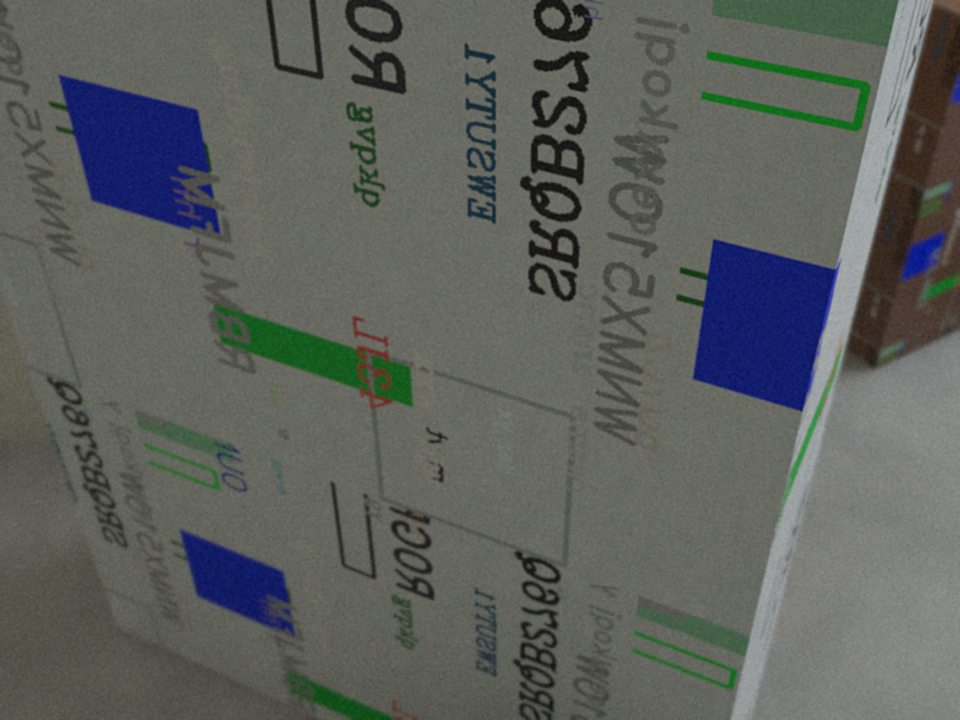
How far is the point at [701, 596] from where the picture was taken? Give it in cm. 24 cm
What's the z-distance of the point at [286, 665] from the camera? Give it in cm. 35 cm
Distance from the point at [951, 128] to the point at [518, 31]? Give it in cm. 28 cm
